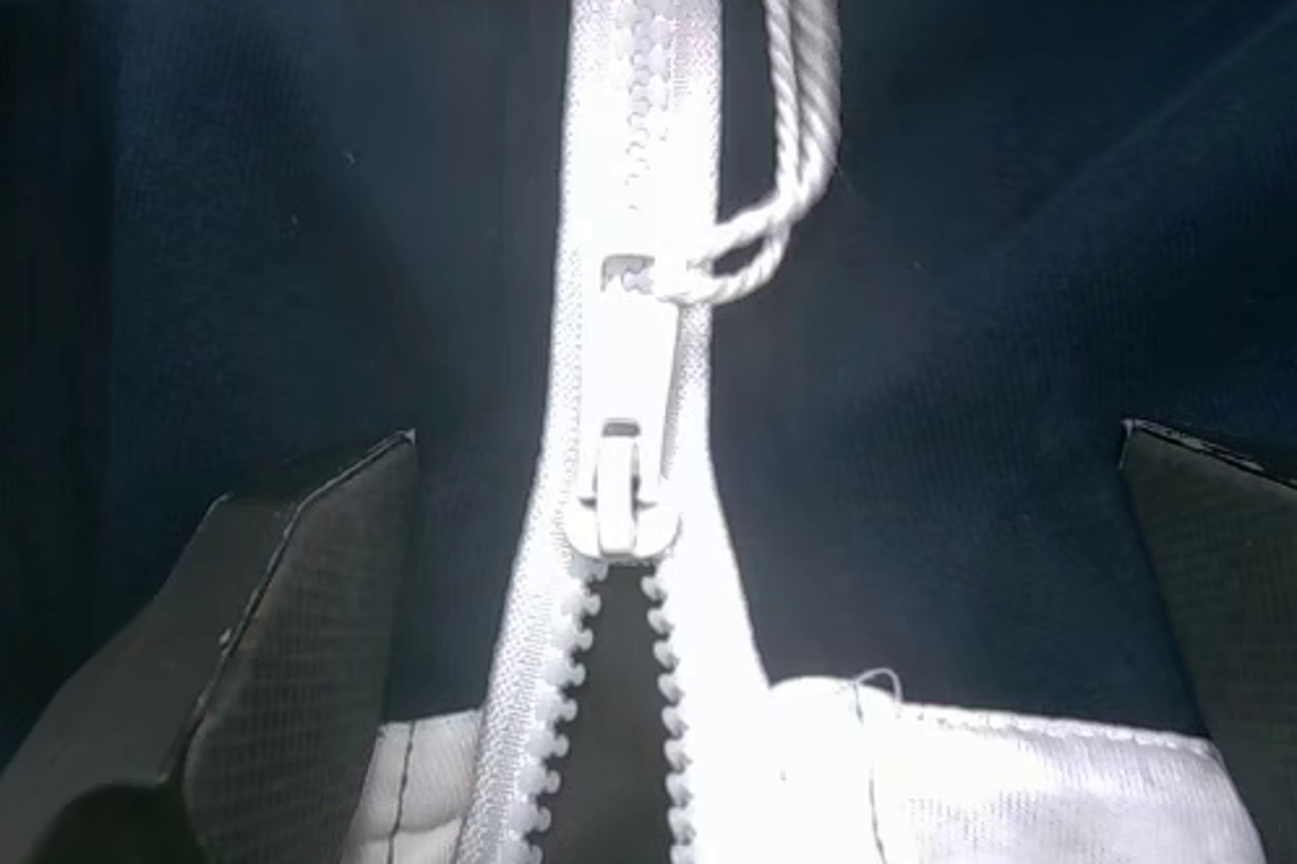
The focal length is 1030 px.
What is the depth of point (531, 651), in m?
0.093
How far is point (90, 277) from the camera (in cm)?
9.1
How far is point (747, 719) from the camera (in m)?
0.092
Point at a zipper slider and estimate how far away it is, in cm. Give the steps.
Location: (617, 518)
Edges: (621, 254), (621, 559)
Size in the image = 559 - 254 = 305 px
True size ≈ 3.0 cm
Distance = focal length * true size / size in the image = 1030 * 3.0 / 305 = 10.1 cm
